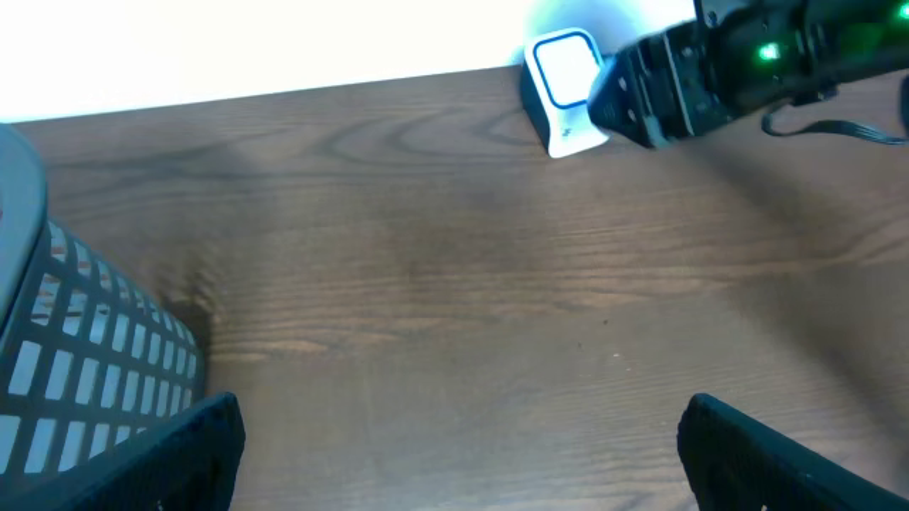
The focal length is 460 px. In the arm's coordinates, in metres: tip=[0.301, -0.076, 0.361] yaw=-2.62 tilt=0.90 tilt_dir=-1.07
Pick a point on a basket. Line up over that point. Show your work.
Basket: pixel (102, 371)
Going straight down, the gripper lands at: (446, 461)
Gap right in the image ~ -0.218 m
Gap up in the image ~ 0.046 m
Image right, in the arm's axes = (cos(yaw), sin(yaw)) = (cos(-2.62), sin(-2.62)) = (-0.867, -0.498)
Image up, in the arm's axes = (-sin(yaw), cos(yaw)) = (0.498, -0.867)
Move = gap right * image right + gap up * image up = -0.218 * (-0.867, -0.498) + 0.046 * (0.498, -0.867) = (0.212, 0.069) m
Target = tip + move = (0.301, -0.076) + (0.212, 0.069) = (0.513, -0.007) m
Length of the move = sqrt(0.212**2 + 0.069**2) = 0.223 m
Lined up before the move (within 0.02 m)? 0.223 >= 0.02, so no
